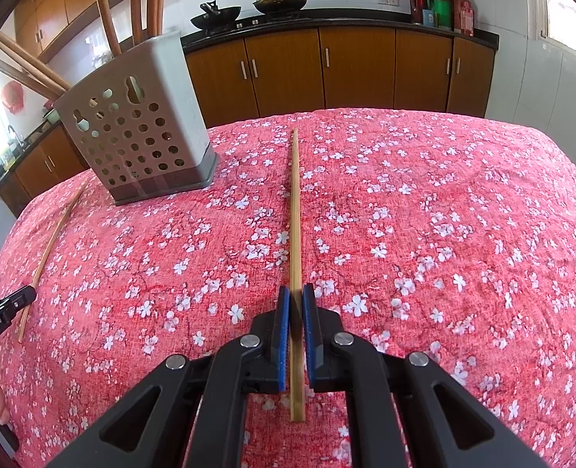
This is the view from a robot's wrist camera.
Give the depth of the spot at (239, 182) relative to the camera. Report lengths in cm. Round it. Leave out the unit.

21

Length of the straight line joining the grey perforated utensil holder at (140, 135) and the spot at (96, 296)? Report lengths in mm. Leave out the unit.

141

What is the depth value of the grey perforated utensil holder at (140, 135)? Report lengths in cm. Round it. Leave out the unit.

17

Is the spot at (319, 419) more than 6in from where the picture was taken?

no

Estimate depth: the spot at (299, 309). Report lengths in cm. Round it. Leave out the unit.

12

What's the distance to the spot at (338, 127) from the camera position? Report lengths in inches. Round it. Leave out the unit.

10

